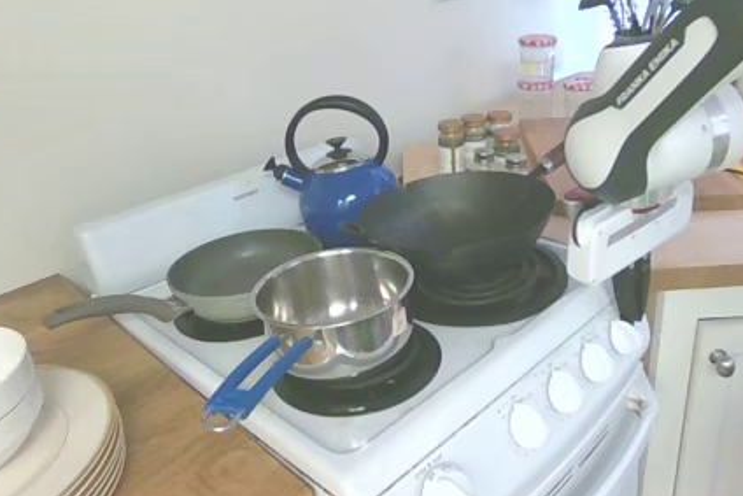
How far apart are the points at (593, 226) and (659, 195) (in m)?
0.08
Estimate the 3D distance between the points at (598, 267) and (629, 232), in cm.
6.3
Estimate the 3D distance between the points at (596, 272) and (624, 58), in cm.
22.9
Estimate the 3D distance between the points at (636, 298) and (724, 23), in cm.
42.4
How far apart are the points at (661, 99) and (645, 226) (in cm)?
27.6
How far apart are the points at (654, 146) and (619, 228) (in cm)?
19.9
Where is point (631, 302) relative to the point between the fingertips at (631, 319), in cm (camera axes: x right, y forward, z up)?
-0.9, -2.7, 2.6
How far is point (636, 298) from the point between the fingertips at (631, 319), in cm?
3.9
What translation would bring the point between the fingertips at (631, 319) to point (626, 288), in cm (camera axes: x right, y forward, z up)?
-1.8, -3.3, 4.4
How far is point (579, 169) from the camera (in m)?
0.64
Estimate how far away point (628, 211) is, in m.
0.76
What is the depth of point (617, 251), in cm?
76.5
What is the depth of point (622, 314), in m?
0.85
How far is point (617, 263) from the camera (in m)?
0.77
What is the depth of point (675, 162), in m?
0.62
